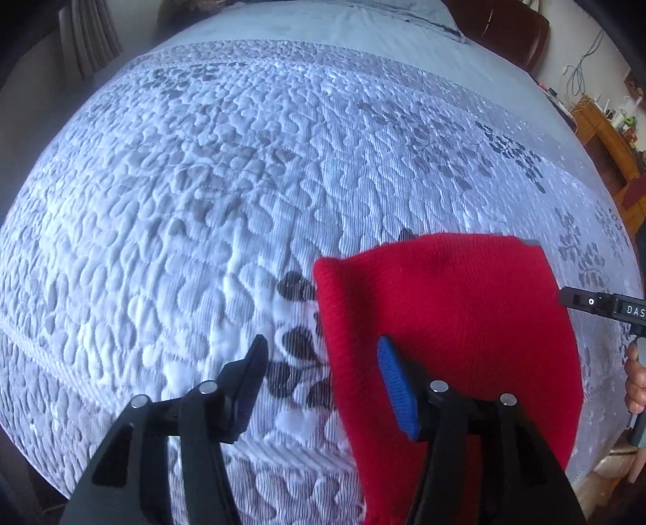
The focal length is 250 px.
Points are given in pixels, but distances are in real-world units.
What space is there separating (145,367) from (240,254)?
0.10 m

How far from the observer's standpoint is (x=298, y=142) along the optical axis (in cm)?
22.6

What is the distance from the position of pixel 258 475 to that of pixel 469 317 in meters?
0.17

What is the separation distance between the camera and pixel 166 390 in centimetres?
11.7

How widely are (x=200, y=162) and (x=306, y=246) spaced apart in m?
0.13

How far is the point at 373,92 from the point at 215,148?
0.26m

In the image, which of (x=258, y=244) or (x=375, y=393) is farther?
(x=258, y=244)

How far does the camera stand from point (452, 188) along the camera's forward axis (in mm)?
238

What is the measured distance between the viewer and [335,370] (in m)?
0.13

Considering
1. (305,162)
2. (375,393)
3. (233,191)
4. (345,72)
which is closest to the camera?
(375,393)

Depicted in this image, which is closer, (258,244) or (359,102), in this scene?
(258,244)

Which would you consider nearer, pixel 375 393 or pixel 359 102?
pixel 375 393

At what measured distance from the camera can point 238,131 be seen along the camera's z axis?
0.22m

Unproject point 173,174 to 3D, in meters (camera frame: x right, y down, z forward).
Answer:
(-0.136, -0.092, 0.183)

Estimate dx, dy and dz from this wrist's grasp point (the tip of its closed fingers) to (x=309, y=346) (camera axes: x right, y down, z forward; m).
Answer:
(-0.007, 0.009, 0.017)

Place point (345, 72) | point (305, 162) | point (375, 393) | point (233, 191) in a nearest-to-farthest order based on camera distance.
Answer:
1. point (375, 393)
2. point (233, 191)
3. point (305, 162)
4. point (345, 72)

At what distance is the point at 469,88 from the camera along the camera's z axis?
15.63 inches

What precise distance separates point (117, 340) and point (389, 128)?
345mm

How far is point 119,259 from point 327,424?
0.19m

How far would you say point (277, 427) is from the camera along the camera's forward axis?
12.4cm

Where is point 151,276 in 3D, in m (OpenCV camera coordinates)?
(-0.119, 0.001, 0.143)

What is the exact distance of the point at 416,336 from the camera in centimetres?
13.4

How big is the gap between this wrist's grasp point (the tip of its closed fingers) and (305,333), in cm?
2.3

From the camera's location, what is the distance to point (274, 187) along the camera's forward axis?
19.6 cm

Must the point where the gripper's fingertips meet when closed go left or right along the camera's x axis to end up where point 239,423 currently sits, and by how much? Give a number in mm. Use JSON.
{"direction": "left", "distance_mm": 28}

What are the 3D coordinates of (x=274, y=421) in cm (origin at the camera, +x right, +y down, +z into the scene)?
(-2.8, 8.6, 12.5)

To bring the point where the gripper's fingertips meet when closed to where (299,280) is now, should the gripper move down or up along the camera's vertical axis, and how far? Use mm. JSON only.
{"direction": "up", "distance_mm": 31}
